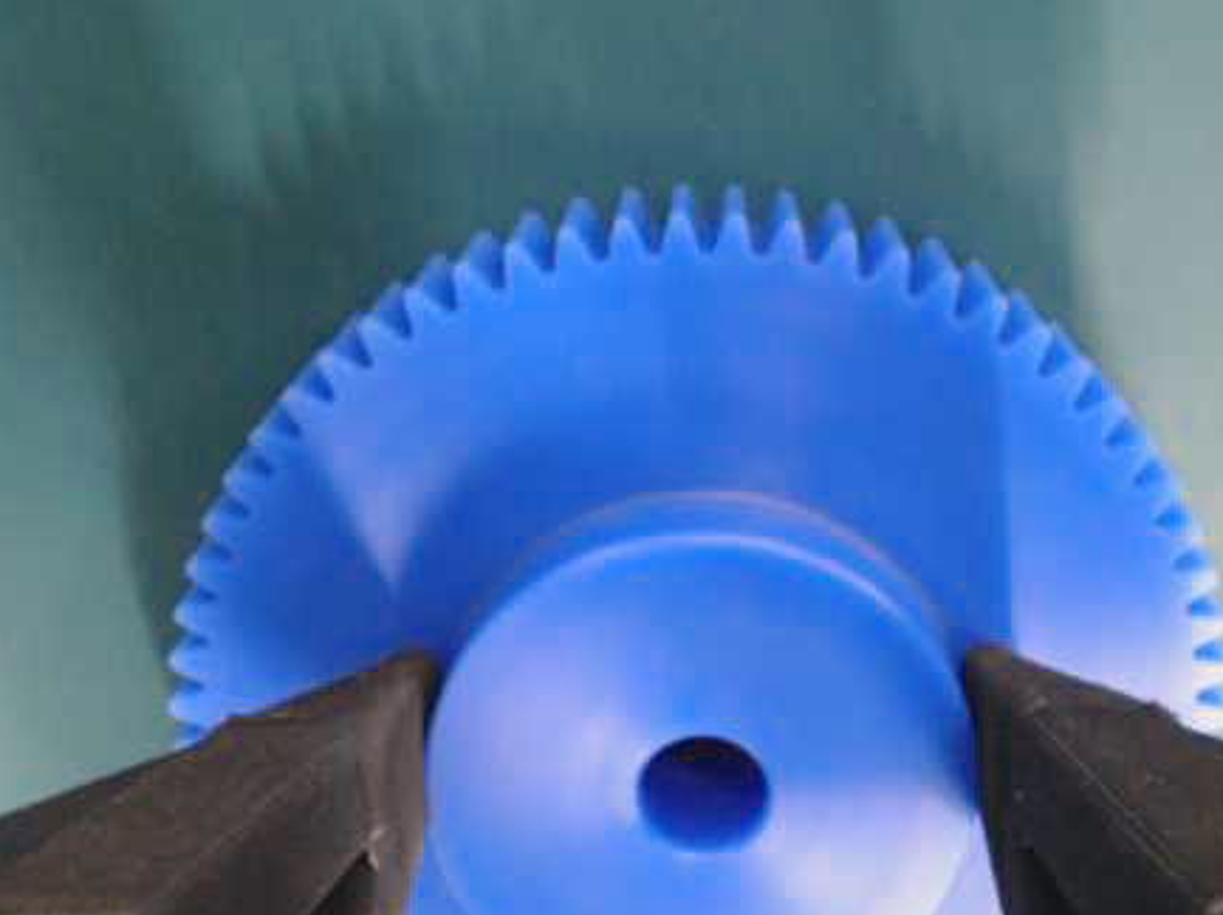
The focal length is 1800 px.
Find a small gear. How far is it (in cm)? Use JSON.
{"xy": [701, 484], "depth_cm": 16.4}
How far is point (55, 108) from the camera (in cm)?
17.1
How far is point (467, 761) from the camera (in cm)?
16.0
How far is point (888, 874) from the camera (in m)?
0.165
